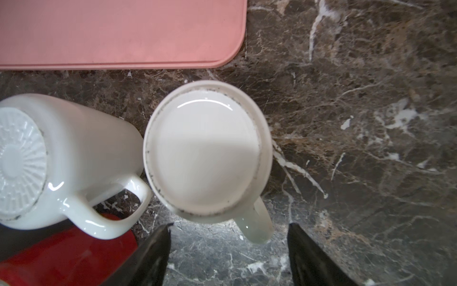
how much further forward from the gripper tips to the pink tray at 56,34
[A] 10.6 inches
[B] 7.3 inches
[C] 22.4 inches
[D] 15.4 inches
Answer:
B
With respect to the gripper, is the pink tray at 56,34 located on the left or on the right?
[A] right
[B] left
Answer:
B
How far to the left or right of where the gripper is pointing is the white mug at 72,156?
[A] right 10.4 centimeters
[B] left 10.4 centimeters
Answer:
B
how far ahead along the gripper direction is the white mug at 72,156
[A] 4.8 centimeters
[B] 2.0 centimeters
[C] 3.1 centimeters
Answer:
C
